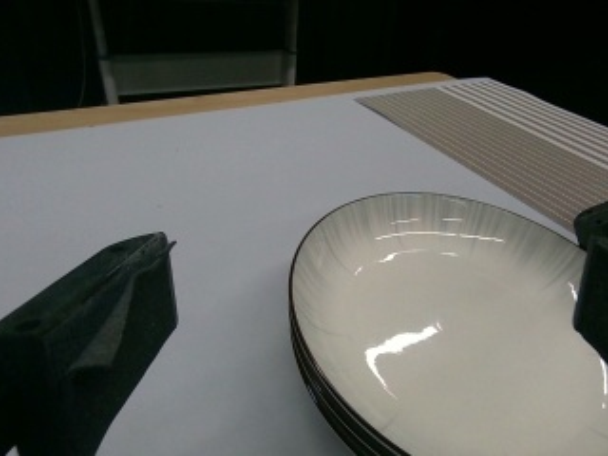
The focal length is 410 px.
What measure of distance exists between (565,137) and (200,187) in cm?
43.5

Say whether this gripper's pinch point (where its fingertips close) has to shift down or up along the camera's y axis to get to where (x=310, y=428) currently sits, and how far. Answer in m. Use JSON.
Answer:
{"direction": "down", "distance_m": 0.083}

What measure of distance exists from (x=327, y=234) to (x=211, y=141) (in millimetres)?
215

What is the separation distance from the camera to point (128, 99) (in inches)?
64.13

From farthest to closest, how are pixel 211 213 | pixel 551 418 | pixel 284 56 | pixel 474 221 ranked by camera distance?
pixel 284 56
pixel 211 213
pixel 474 221
pixel 551 418

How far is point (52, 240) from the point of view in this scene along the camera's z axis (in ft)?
0.900

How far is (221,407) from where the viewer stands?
192 mm

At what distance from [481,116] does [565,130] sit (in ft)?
0.357

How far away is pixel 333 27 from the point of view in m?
1.607

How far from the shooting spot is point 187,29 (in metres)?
1.581

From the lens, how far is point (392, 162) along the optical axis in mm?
397

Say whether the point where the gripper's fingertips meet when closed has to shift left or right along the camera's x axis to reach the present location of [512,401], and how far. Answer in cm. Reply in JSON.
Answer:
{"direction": "right", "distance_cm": 8.3}

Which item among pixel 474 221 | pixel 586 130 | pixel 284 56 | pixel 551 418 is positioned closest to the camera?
pixel 551 418

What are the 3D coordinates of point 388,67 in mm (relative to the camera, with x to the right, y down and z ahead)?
(303, -573, 1450)

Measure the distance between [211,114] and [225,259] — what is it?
0.234 m

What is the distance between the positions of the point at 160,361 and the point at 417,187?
253 mm

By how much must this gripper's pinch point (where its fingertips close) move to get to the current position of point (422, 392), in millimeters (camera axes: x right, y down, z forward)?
(39, 71, 81)

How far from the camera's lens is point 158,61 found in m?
1.599

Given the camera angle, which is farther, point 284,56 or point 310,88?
point 284,56

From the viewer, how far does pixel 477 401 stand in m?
0.191

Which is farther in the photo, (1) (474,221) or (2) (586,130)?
(2) (586,130)

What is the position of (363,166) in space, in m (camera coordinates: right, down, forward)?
(0.057, -0.058, 0.386)

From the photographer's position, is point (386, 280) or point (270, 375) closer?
point (270, 375)

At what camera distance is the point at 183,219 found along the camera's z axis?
0.303 m

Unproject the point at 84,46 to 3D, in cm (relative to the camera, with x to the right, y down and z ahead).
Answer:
(-75.0, -62.4, 146.6)

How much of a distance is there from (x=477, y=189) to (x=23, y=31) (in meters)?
1.568

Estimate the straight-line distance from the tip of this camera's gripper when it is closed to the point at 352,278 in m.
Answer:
0.131
